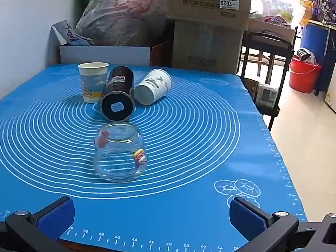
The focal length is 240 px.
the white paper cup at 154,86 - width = 0.060 m
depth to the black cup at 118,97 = 0.450 m
